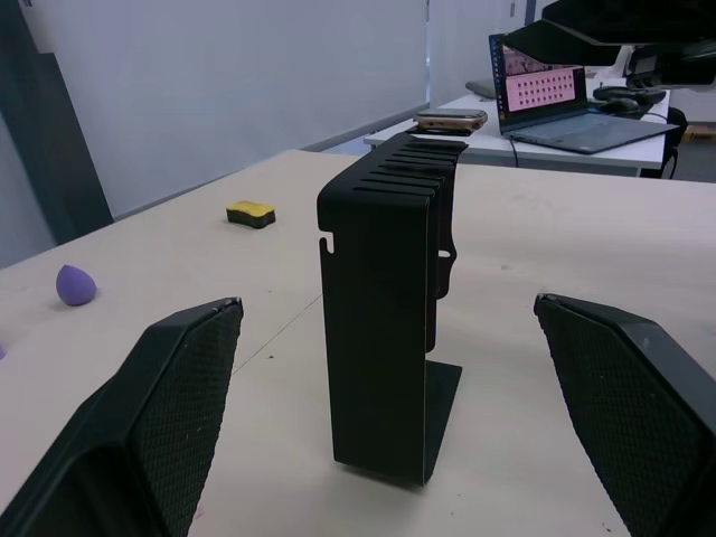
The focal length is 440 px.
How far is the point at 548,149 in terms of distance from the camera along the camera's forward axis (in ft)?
3.176

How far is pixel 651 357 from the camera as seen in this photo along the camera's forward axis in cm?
6.7

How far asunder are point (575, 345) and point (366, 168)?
141 mm

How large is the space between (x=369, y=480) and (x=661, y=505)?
0.689 feet

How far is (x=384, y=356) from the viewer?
0.680ft

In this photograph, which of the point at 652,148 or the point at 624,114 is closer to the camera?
the point at 652,148

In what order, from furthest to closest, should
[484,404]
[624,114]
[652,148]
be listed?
[624,114]
[652,148]
[484,404]

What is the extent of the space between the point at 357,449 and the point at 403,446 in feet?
0.090

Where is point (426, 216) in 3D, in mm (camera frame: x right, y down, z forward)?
(30, -21, 173)

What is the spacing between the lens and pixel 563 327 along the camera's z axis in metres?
0.090

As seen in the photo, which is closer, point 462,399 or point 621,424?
point 621,424

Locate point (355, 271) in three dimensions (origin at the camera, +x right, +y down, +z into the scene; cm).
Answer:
(0.2, 0.0, 19.5)

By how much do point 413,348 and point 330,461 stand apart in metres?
0.112

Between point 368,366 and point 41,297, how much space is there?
44.0 centimetres

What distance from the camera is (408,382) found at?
8.18 inches

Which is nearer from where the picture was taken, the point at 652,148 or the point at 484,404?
the point at 484,404

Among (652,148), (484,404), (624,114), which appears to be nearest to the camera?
(484,404)

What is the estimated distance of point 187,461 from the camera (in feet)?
0.232

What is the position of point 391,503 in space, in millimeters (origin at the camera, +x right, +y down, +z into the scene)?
(23, 127, 240)

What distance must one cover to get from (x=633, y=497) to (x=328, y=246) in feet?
0.482

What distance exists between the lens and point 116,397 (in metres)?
0.061

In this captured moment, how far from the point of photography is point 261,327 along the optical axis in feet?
1.312

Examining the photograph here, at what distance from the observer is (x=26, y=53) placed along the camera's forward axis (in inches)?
25.49
